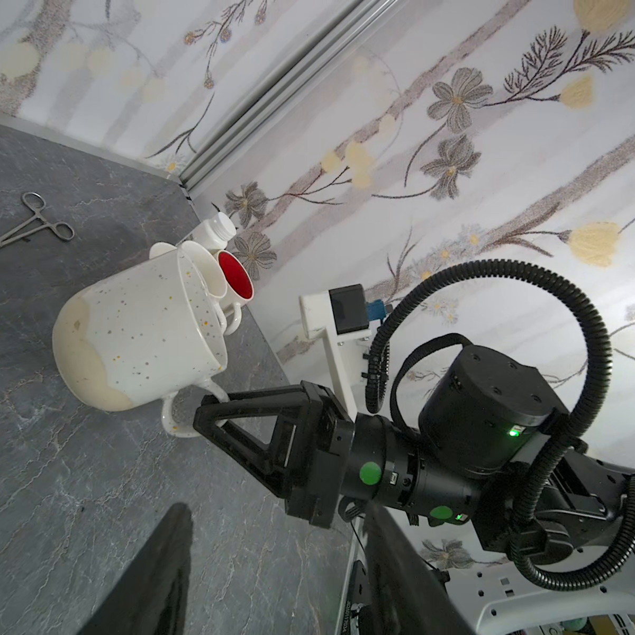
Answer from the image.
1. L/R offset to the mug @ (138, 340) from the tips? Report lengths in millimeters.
81 millimeters left
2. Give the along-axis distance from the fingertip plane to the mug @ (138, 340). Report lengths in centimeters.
12 centimeters
